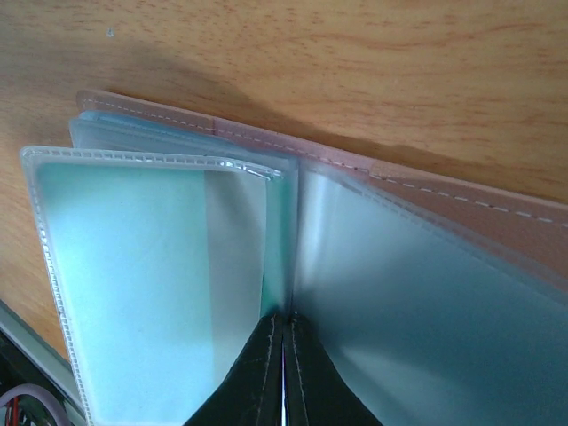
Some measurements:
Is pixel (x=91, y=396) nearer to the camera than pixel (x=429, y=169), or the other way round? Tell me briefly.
Of pixel (x=429, y=169) and pixel (x=91, y=396), the shallower in depth is pixel (x=429, y=169).
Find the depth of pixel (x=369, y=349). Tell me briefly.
Seen from the camera, pixel (x=369, y=349) lies at a depth of 84 millimeters.
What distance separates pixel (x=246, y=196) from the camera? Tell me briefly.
In camera coordinates, pixel (x=246, y=196) has a depth of 84 millimeters.
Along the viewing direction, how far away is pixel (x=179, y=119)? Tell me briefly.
Pixel (x=179, y=119) sits 93 millimeters from the camera.
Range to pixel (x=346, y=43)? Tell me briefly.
Looking through the camera, pixel (x=346, y=43) is about 65 millimeters away.
